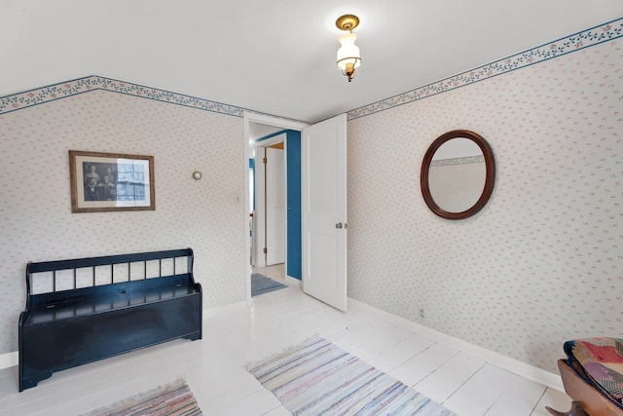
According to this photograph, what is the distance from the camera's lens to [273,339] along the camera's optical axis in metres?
2.49

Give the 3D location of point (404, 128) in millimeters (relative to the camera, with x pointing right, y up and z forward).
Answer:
(906, 778, 2670)

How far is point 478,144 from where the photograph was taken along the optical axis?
7.03ft

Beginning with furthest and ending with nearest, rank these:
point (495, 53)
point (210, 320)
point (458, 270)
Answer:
point (210, 320)
point (458, 270)
point (495, 53)

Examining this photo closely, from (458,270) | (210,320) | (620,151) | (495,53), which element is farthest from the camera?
(210,320)

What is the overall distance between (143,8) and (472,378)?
3069mm

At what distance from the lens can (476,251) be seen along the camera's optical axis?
2203 mm

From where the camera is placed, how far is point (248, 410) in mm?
1661

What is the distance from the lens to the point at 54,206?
84.5 inches

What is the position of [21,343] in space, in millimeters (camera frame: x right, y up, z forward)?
(-1888, -882, 1785)

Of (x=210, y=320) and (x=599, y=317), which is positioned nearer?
(x=599, y=317)

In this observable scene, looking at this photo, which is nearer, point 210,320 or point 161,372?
point 161,372

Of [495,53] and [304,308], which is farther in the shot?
[304,308]

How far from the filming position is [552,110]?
5.99 feet

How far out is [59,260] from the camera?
7.07 feet

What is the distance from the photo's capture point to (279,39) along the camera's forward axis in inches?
67.7

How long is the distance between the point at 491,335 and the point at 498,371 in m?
0.24

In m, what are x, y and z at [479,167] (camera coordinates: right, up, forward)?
(1.32, 0.32, 2.16)

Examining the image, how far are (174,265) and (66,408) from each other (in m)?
1.23

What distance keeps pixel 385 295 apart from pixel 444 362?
33.0 inches

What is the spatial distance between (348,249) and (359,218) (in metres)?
0.43

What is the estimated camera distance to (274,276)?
4.52 meters

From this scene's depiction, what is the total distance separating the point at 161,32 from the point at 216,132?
4.29ft
